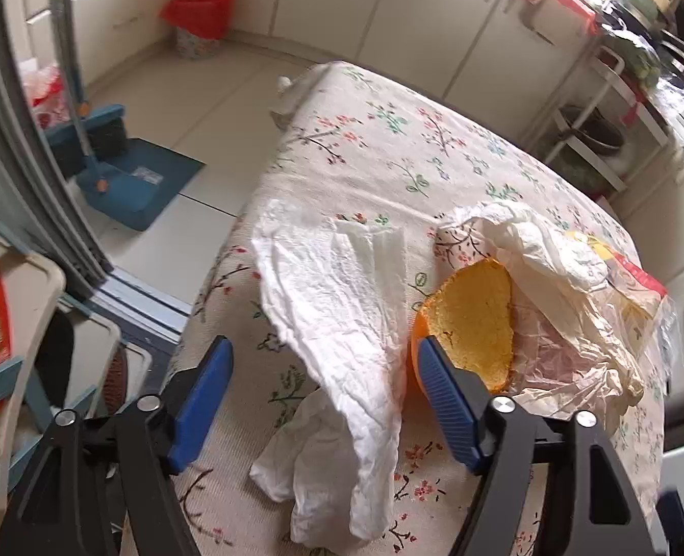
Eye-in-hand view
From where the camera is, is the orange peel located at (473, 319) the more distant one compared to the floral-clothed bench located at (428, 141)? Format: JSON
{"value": false}
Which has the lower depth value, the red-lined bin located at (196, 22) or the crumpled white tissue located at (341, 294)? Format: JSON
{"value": "crumpled white tissue"}
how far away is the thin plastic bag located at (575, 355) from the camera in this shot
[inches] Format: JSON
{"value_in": 5.5}
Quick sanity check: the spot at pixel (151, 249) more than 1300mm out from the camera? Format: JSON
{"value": false}
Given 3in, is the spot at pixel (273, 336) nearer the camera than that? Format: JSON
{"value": false}
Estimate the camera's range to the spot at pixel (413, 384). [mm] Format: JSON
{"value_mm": 146}
